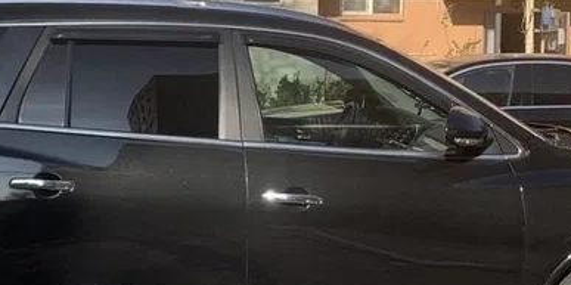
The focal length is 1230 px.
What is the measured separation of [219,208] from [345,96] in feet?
2.59

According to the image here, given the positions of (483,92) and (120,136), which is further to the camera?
(483,92)

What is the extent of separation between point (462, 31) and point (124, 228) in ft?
70.4

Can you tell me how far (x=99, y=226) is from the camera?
4996 mm

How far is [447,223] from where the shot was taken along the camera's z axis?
5170 millimetres

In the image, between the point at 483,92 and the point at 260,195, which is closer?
the point at 260,195

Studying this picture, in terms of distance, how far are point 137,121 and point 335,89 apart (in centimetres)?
88

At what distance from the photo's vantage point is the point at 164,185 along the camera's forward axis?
5.03 metres

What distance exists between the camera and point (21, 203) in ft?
16.3

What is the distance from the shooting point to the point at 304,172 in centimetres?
512

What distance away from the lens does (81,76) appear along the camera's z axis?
17.0ft

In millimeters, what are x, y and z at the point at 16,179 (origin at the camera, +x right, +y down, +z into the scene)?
(-1100, 150, 4973)

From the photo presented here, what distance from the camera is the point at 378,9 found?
2555 centimetres

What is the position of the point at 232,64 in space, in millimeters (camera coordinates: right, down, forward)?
(-229, -334, 5265)

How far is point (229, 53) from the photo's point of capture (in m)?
5.27

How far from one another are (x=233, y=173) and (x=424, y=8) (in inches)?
825

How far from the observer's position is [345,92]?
5378mm

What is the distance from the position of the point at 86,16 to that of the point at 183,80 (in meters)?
0.50

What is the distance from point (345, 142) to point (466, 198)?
562 mm

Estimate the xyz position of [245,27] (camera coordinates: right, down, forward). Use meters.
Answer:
(-0.17, -0.50, 5.31)

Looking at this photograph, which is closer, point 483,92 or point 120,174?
point 120,174
